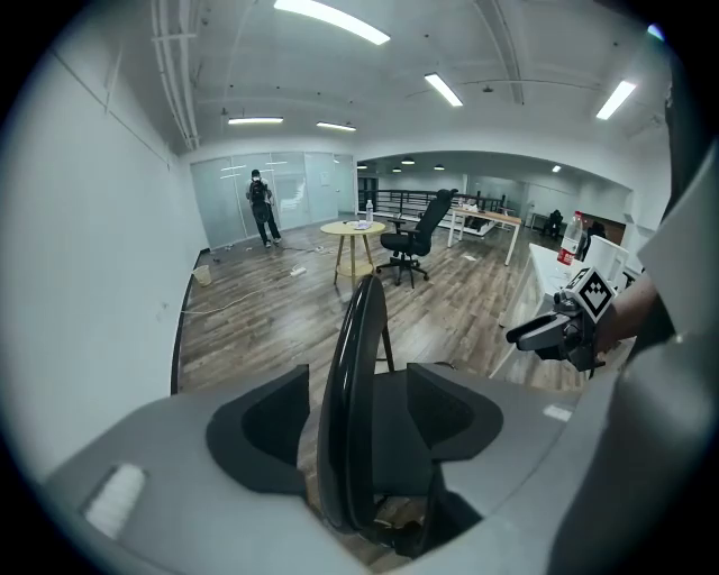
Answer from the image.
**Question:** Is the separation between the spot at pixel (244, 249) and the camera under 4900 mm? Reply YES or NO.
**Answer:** YES

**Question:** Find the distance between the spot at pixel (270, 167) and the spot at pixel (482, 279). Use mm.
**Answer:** 5309 mm

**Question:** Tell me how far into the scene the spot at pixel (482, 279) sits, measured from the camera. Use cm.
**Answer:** 190.2 cm

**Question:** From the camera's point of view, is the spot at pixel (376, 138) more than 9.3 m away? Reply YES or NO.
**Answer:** NO

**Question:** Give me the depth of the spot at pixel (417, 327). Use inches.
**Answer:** 51.6 in

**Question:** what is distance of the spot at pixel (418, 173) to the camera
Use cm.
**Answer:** 445.1 cm

